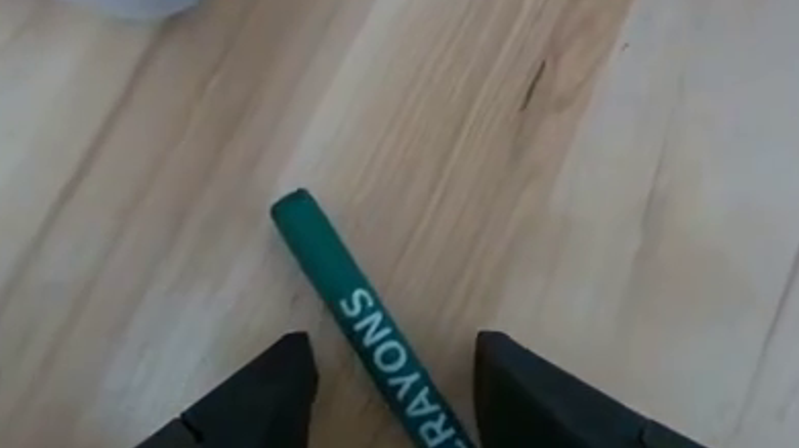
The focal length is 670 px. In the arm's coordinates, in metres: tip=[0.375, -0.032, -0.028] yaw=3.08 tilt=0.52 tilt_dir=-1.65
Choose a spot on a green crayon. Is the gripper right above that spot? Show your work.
Green crayon: at (351, 297)
Where the gripper would land: (396, 370)
Error right in the image ≈ -0.008 m
Error up in the image ≈ 0.010 m
Image right, in the arm's axes = (cos(yaw), sin(yaw)) = (cos(3.08), sin(3.08)) = (-0.998, 0.062)
Image up, in the arm's axes = (-sin(yaw), cos(yaw)) = (-0.062, -0.998)
Move = error right × image right + error up × image up = -0.008 × (-0.998, 0.062) + 0.010 × (-0.062, -0.998) = (0.007, -0.010) m
New position = tip + move = (0.375, -0.032) + (0.007, -0.010) = (0.382, -0.042) m
Distance to move = √(0.007² + (-0.010)²) = 0.012 m
Lined up (within 0.02 m)? 0.012 < 0.02, so yes
